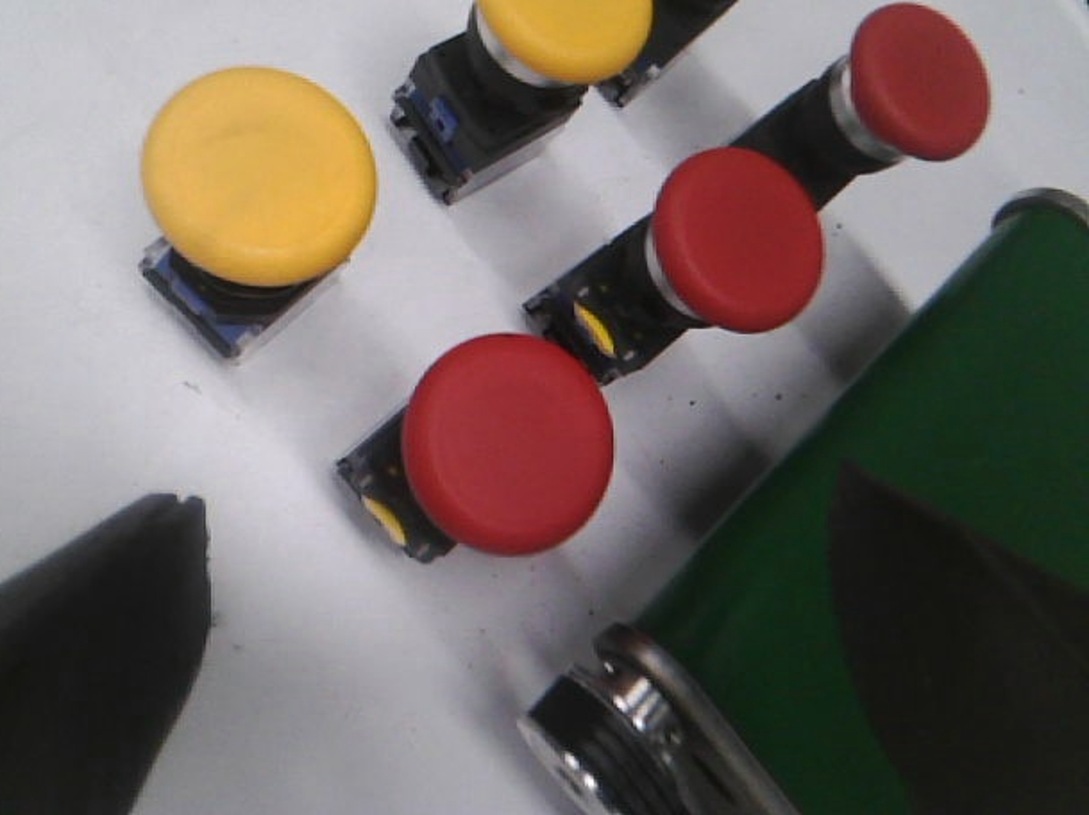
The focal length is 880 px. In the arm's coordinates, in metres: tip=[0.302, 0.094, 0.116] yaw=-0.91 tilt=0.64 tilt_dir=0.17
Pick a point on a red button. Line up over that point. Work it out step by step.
Red button: at (506, 429)
Going straight down, the gripper lands at: (354, 562)
Gap right in the picture ~ 0.010 m
Gap up in the picture ~ 0.026 m
Picture right, in the arm's axes = (cos(yaw), sin(yaw)) = (cos(-0.91), sin(-0.91)) = (0.614, -0.790)
Picture up, in the arm's axes = (-sin(yaw), cos(yaw)) = (0.790, 0.614)
Move = gap right * picture right + gap up * picture up = 0.010 * (0.614, -0.790) + 0.026 * (0.790, 0.614) = (0.027, 0.008) m
Goal = tip + move = (0.302, 0.094) + (0.027, 0.008) = (0.329, 0.102) m
Length of the move = sqrt(0.027**2 + 0.008**2) = 0.028 m
Lined up already (within 0.02 m)? 0.028 >= 0.02, so no
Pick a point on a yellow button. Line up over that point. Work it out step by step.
Yellow button: at (260, 179)
Going straight down, the gripper lands at: (354, 562)
Gap right in the picture ~ -0.034 m
Gap up in the picture ~ 0.065 m
Picture right, in the arm's axes = (cos(yaw), sin(yaw)) = (cos(-0.91), sin(-0.91)) = (0.614, -0.790)
Picture up, in the arm's axes = (-sin(yaw), cos(yaw)) = (0.790, 0.614)
Move = gap right * picture right + gap up * picture up = -0.034 * (0.614, -0.790) + 0.065 * (0.790, 0.614) = (0.030, 0.067) m
Goal = tip + move = (0.302, 0.094) + (0.030, 0.067) = (0.332, 0.161) m
Length of the move = sqrt(0.030**2 + 0.067**2) = 0.073 m
Lined up already (within 0.02 m)? 0.073 >= 0.02, so no
